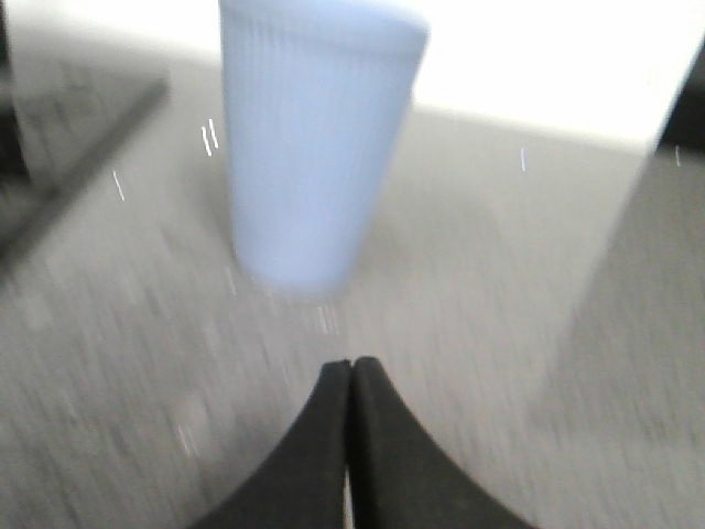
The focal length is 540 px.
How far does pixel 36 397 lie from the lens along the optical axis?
17.0 cm

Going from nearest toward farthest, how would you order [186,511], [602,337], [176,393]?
[186,511] → [176,393] → [602,337]

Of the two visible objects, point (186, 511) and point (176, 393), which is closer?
point (186, 511)

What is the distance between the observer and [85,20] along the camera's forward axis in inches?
19.06

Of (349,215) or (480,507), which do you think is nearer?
(480,507)

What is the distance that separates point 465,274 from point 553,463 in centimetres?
11.3

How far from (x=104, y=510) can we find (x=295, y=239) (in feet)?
0.381

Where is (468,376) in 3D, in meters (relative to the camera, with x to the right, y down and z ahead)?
(0.050, 0.052, 0.225)

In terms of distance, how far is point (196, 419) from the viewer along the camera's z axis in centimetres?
17.7

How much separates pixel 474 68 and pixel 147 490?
1.613 ft

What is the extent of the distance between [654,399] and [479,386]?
0.084 m

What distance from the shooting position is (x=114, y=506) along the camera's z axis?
0.487ft

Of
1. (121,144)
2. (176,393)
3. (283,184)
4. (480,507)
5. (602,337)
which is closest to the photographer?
(480,507)

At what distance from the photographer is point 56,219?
0.812 ft

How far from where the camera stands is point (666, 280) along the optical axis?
1.122 feet

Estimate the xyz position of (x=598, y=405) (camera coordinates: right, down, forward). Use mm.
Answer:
(105, 64, 229)

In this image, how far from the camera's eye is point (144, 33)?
49.2cm

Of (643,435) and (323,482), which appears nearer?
(323,482)

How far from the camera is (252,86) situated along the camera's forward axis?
0.191 meters

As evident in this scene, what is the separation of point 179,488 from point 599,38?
0.550m

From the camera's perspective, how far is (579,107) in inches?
22.51

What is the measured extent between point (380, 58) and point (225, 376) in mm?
122

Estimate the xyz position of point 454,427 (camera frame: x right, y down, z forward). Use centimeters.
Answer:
(3.9, 6.5, 20.1)
